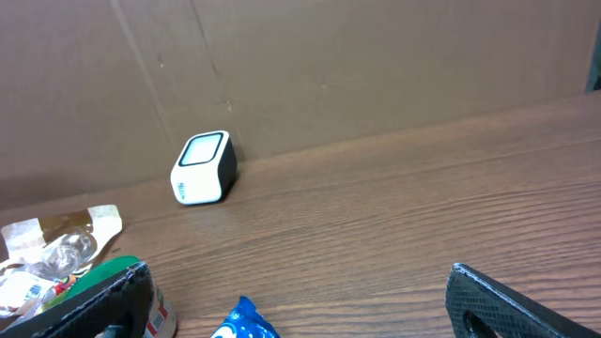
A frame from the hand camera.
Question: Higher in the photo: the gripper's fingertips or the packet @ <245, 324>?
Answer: The gripper's fingertips.

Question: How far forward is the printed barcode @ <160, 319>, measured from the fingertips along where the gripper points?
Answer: Approximately 12.7 cm.

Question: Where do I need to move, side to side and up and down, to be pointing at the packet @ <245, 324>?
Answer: Left: 4.4 cm, down: 15.3 cm.

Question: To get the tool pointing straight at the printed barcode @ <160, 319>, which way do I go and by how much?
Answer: Left: 13.1 cm, down: 17.7 cm.

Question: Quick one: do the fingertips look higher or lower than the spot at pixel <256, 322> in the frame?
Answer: Higher.

